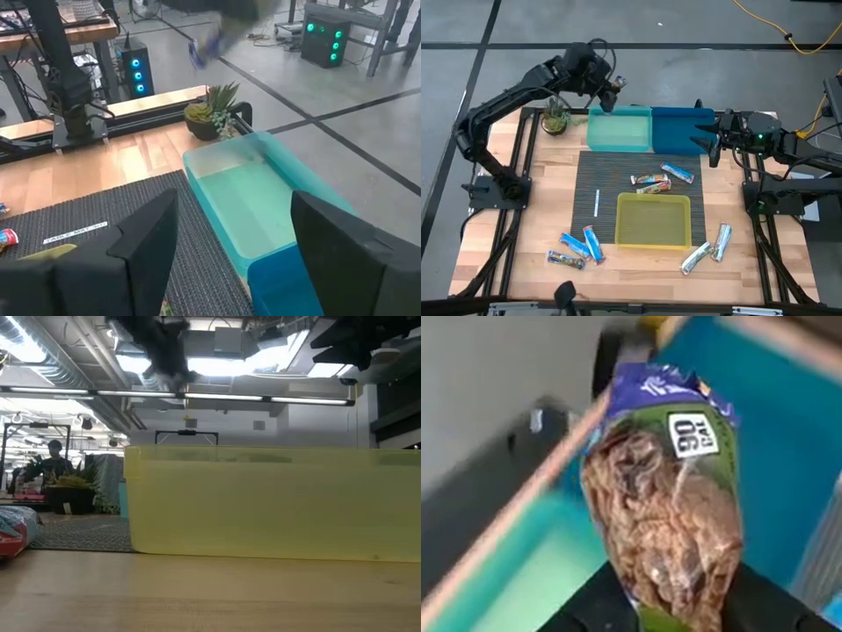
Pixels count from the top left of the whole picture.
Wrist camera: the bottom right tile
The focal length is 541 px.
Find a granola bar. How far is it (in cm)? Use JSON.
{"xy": [661, 503], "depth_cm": 7.6}
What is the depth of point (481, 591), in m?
0.371
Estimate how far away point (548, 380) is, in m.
1.666
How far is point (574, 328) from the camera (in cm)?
180.4
